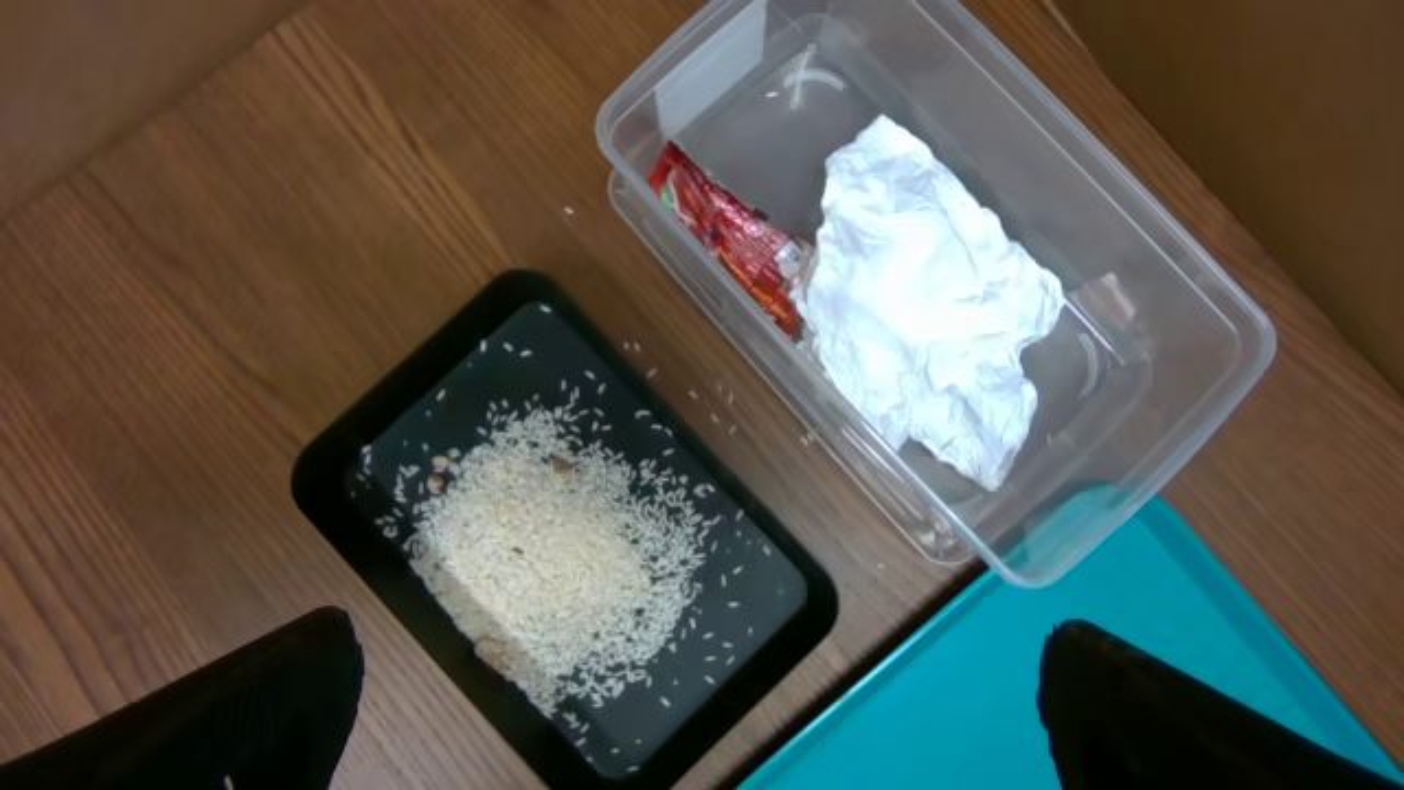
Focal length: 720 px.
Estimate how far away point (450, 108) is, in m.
0.453
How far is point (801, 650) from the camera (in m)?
0.420
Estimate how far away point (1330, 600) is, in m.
0.439
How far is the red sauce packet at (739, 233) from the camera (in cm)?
43.9
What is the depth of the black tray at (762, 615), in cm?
42.6
